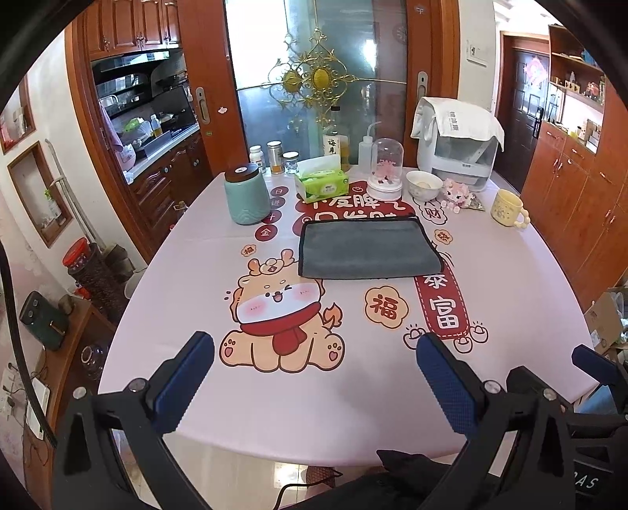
Query: Which is closer to where the photo was taken from, the yellow mug or the spot at pixel (415, 369)? Answer "n/a" if you can't see it.
Result: The spot at pixel (415, 369)
Query: What's the depth of the pink toy at pixel (455, 193) in this frame? Answer "n/a" if you can't see it.
Result: 22.9 inches
Query: How far is the pink printed tablecloth at pixel (314, 385) from where the picture was taken? Answer "n/a" if you can't see it.
Result: 13.1 inches
Query: What's the spatial distance between the spot at pixel (440, 204) and the spot at pixel (140, 276)?
Result: 68.2 inches
